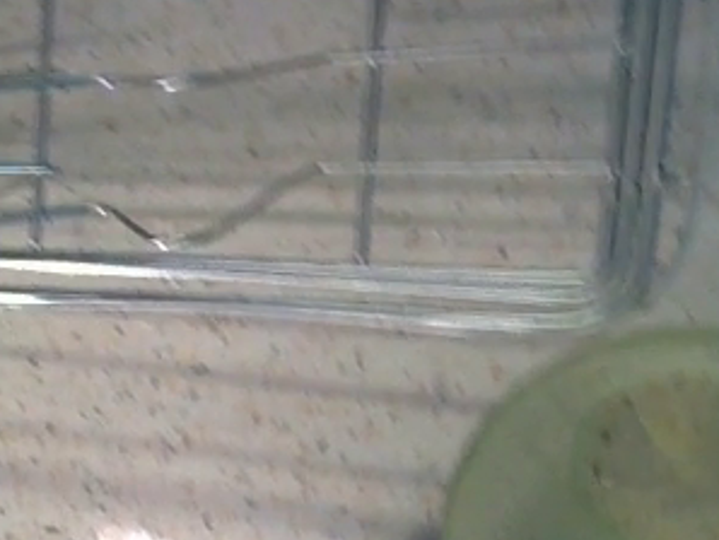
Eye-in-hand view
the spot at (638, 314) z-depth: 27 centimeters
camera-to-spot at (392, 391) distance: 29 centimeters
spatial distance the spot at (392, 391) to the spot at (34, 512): 14 centimeters
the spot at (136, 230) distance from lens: 31 centimeters
